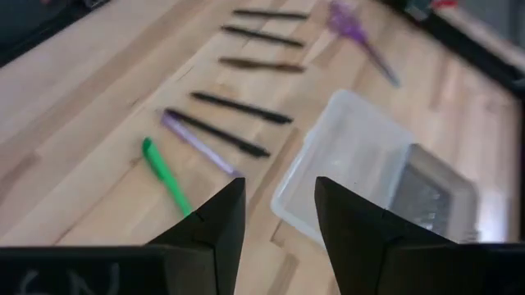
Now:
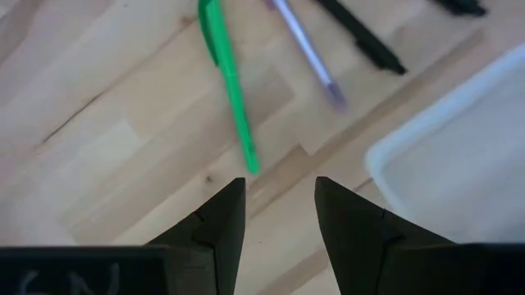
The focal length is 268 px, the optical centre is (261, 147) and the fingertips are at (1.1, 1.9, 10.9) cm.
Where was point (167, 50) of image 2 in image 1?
[124, 181]
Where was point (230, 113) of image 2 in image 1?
[176, 208]
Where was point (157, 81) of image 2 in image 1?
[119, 202]
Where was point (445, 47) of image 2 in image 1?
[283, 139]
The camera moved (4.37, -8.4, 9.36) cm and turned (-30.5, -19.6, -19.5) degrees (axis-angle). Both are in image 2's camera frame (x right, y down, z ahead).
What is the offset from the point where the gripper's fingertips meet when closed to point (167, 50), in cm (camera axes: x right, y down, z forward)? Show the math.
Same point in image 1: (124, 181)
Lens distortion: small
With the camera's turn undone = (124, 181) rotated by (30.5, 19.6, 19.5) degrees = (239, 3)
Disparity in x = 239 − 167 = 72 px
Pixels from centre = 239 − 261 = -22 px
Depth = (focal length × move right − pixels from centre × move ahead) / disparity = (268 × 4.37 − (-22) × 9.36) / 72 = (1171.16 − (-205.92)) / 72 = 1377.08 / 72 = 19.1 cm
Right of the camera = (x − centre x) × depth / focal length = (167 − 261) × 19.1 / 268 = -6.7 cm
Down from the camera = (y − centre y) × depth / focal length = (50 − 147) × 19.1 / 268 = -6.9 cm
From the fingertips = (right, down, depth) − fingertips = (-6.7, -6.9, 19.1) − (1.1, 1.9, 10.9) = (-7.8, -8.8, 8.2) cm
Would closing now pinch that exact spot? no
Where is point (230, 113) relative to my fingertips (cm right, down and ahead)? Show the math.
Same point in image 1: (176, 208)
Lens distortion: small
With the camera's turn undone = (176, 208) rotated by (30.5, 19.6, 19.5) degrees = (279, 47)
Disparity in y = 47 − 113 = -66 px
Pixels from centre = 47 − 147 = -100 px
Depth = (focal length × move down − pixels from centre × move ahead) / disparity = (268 × (-8.4) − (-100) × 9.36) / (-66) = (-2251.2 − (-936)) / (-66) = -1315.2 / (-66) = 19.9 cm
Right of the camera = (x − centre x) × depth / focal length = (230 − 261) × 19.9 / 268 = -2.3 cm
Down from the camera = (y − centre y) × depth / focal length = (113 − 147) × 19.9 / 268 = -2.5 cm
From the fingertips = (right, down, depth) − fingertips = (-2.3, -2.5, 19.9) − (1.1, 1.9, 10.9) = (-3.4, -4.4, 9.0) cm
Would closing now pinch that exact spot? no
